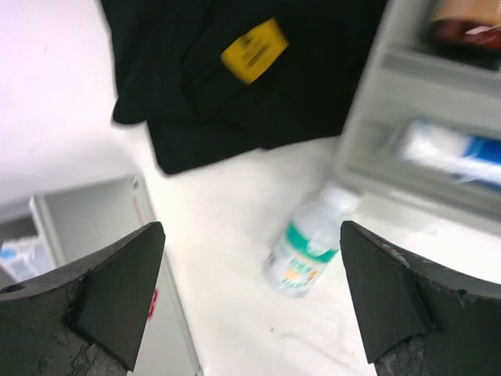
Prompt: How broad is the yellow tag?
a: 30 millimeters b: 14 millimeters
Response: a: 30 millimeters

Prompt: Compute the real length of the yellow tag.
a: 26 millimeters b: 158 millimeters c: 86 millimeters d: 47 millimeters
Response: d: 47 millimeters

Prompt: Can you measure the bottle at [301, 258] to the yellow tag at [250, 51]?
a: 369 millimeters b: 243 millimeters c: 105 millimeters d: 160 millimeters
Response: d: 160 millimeters

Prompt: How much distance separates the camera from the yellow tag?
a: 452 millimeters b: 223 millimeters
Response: b: 223 millimeters

